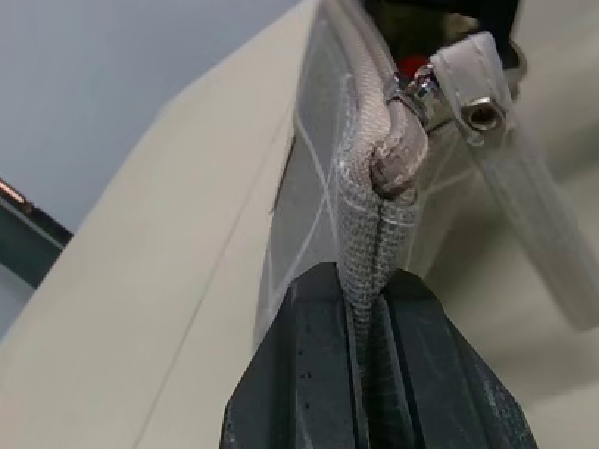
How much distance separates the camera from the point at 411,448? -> 61 mm
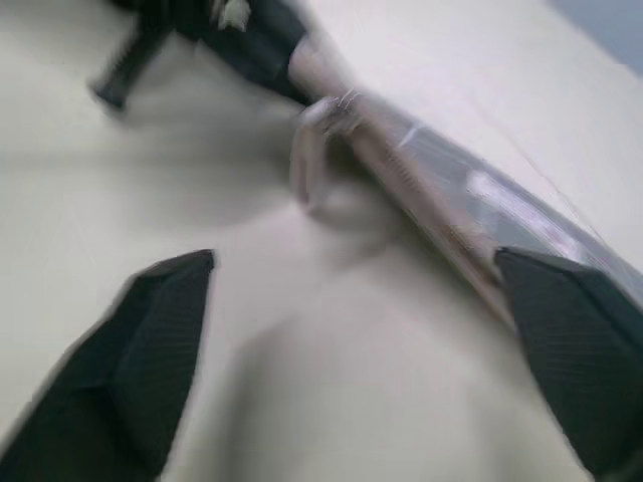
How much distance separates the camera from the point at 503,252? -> 96 mm
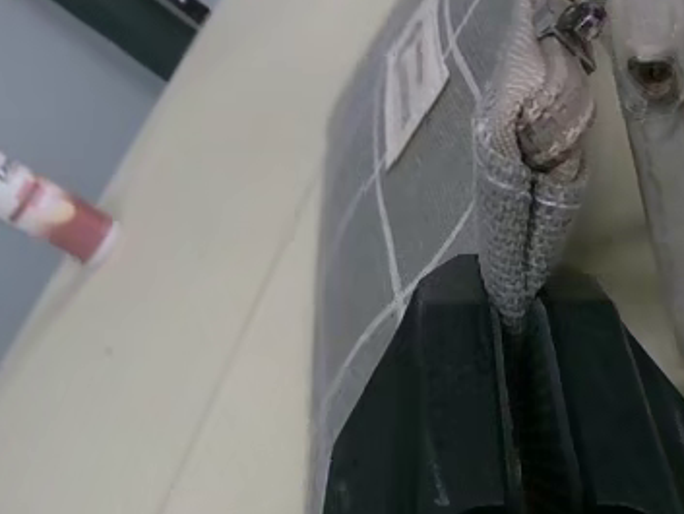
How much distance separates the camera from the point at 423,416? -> 66 mm
